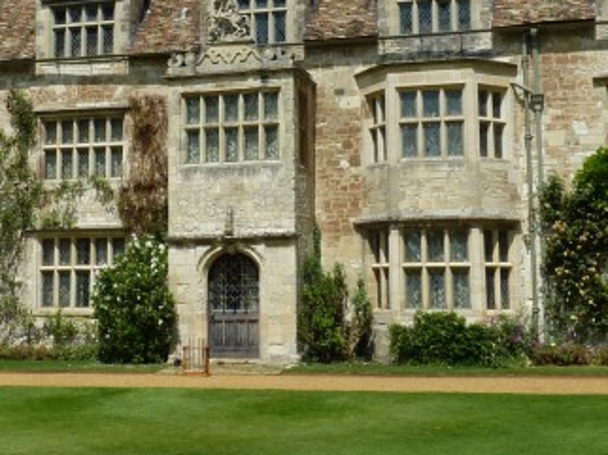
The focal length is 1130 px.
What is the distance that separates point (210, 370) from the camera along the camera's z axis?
79.5ft

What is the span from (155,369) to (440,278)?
6778mm

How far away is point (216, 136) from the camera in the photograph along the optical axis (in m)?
26.9

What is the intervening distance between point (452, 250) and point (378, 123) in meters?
3.46

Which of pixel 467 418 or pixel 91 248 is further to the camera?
pixel 91 248

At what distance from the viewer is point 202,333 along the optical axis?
26518mm

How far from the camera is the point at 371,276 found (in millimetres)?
27236

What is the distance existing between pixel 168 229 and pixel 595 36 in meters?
11.0

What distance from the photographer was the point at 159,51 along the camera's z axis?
94.6 ft

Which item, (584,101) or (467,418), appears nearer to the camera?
(467,418)

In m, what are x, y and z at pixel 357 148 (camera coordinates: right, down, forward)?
(1.29, -1.94, 27.54)

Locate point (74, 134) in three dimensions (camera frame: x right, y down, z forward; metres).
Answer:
(-6.08, -2.44, 29.49)

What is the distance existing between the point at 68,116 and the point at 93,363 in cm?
699

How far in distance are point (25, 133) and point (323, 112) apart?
8143 mm

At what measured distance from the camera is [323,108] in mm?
27873

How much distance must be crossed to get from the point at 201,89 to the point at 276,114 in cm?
192

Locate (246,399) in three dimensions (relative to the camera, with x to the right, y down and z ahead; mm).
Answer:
(-948, 2751, 18552)

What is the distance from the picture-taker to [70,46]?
98.0 feet

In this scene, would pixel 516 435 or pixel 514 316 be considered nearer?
pixel 516 435

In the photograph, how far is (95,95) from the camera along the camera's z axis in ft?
96.4

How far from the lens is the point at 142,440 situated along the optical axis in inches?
578
